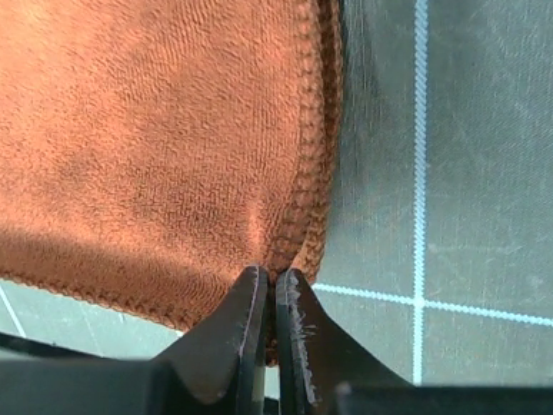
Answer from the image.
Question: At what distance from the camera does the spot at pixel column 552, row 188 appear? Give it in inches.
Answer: 6 in

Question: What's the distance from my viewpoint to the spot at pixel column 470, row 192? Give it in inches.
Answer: 6 in

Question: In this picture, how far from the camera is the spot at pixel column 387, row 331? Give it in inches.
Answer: 8 in

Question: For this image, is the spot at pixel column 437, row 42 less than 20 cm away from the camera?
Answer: yes

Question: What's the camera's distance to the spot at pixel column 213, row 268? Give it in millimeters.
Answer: 195 mm

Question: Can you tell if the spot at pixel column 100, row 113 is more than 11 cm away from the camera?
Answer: yes

